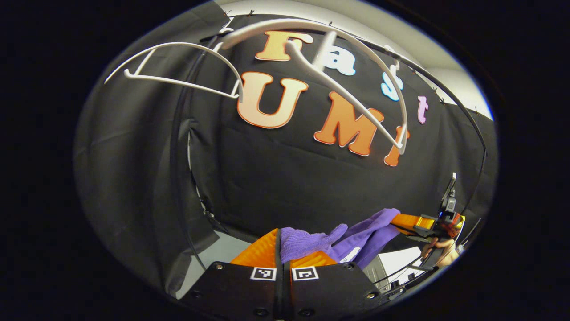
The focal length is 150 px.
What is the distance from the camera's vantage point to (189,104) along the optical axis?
556 mm

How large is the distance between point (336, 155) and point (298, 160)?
20.1 cm

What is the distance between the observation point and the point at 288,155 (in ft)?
2.25

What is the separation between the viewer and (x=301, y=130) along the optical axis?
0.65 m

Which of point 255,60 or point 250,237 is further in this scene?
point 250,237

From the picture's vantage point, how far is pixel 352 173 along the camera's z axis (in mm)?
726

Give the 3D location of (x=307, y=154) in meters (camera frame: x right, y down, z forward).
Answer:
(0.109, -0.046, 0.684)

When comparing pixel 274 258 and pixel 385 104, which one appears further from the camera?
pixel 385 104

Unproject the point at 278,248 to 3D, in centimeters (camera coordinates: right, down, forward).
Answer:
(-0.5, 7.6, 9.2)

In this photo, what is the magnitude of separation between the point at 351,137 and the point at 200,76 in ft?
2.85

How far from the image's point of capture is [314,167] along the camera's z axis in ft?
2.31

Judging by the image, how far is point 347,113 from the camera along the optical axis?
62.1cm

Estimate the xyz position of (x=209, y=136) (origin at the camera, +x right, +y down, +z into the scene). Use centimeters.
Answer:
(-39.4, -15.6, 66.6)

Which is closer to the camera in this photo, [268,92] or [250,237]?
[268,92]

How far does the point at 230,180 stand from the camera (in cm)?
74.6

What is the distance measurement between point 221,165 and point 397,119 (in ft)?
3.67

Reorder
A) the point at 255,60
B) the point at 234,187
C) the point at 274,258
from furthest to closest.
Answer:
the point at 234,187
the point at 255,60
the point at 274,258

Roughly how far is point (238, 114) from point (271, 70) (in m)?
0.30

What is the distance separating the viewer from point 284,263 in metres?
0.07

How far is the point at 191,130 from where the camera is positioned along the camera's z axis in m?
0.62

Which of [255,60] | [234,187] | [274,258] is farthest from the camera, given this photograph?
[234,187]

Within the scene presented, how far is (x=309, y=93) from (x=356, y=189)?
0.65m

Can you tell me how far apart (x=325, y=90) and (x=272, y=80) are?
0.837 feet
